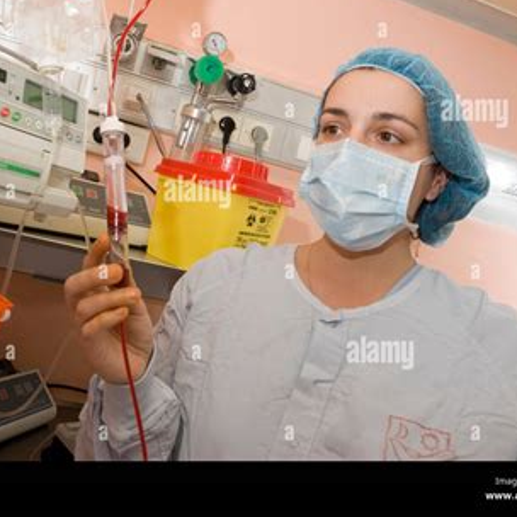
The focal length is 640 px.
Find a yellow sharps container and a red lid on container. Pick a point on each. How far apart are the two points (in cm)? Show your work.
Yellow sharps container: pixel (213, 206), depth: about 95.6 cm
Red lid on container: pixel (228, 172), depth: about 95.2 cm
Offset in the image plane: about 5.5 cm
Depth offset = 95.6 - 95.2 = 0.4 cm
Straight-line distance = sqrt(offset in the image plane^2 + depth offset^2) = sqrt(5.5^2 + 0.4^2) = 5.5 cm
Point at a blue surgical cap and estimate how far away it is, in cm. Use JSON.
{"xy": [441, 138], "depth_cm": 76.0}
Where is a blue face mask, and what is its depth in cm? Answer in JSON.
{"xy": [359, 193], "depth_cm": 75.3}
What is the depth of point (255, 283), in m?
0.75
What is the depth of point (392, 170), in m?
0.75
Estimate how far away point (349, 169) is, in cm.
75.2
